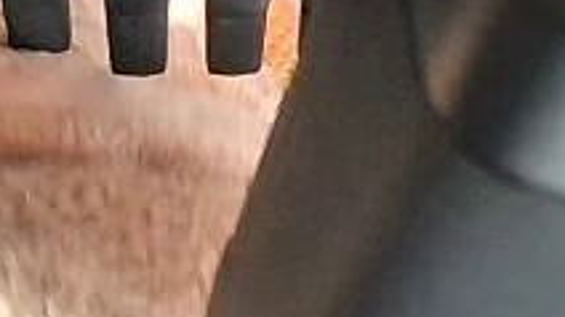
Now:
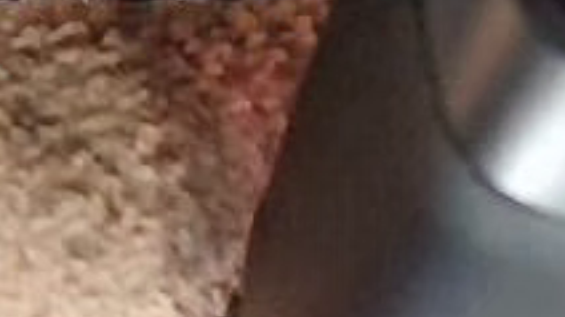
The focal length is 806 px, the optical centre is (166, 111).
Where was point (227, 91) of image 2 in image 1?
moved
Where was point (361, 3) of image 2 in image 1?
on the gripper
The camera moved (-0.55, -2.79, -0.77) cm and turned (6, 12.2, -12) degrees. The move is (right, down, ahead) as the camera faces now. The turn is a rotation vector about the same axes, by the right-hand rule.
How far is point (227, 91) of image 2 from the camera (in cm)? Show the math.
In image 1: it moved, so can't triangulate
Depth by eye ≈ 9.6 cm
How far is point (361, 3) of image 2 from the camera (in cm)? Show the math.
In image 1: it moves with the camera, so can't triangulate
Depth by eye ≈ 6.7 cm
